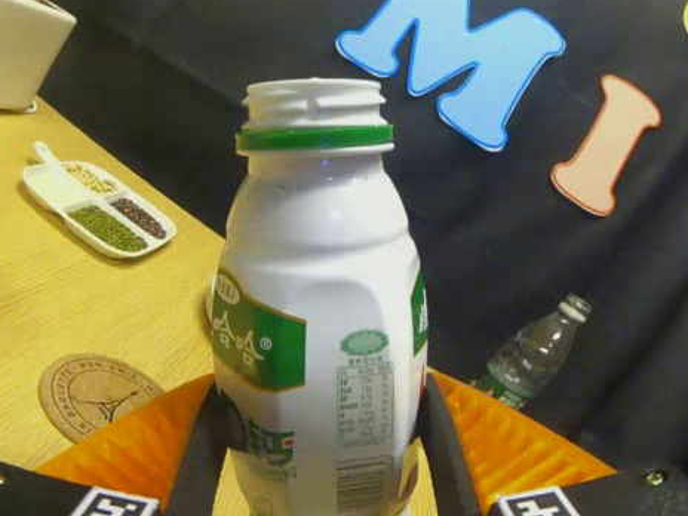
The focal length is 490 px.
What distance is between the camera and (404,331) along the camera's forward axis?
0.112m

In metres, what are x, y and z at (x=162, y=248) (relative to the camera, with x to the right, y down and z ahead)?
(-0.216, -0.009, 0.553)

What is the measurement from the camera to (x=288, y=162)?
0.104 m

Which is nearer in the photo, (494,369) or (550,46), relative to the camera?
(494,369)

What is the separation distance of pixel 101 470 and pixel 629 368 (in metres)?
0.961

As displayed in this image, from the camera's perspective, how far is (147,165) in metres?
0.816

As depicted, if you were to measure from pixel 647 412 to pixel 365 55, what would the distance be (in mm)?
903

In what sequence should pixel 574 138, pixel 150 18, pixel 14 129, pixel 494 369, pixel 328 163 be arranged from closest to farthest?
pixel 328 163, pixel 494 369, pixel 14 129, pixel 150 18, pixel 574 138

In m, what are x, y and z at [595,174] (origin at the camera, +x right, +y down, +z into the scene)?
(0.503, -0.175, 0.865)

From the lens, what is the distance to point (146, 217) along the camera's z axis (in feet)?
1.813

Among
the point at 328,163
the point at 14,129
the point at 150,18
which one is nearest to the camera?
the point at 328,163

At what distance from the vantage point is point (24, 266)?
0.344 m

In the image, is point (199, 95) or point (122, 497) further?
point (199, 95)

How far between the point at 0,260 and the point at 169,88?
1.893ft

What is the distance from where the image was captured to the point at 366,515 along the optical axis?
0.128m

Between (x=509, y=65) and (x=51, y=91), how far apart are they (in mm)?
888

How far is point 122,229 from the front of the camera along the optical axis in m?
0.493

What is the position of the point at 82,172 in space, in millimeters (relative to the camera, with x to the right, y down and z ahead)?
(-336, -115, 550)

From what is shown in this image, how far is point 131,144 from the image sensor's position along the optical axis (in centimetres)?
80.5

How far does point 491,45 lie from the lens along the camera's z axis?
0.787 meters

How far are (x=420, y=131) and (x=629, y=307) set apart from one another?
0.583 metres

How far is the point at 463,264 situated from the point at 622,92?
52.7 centimetres

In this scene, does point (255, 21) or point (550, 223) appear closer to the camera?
point (255, 21)
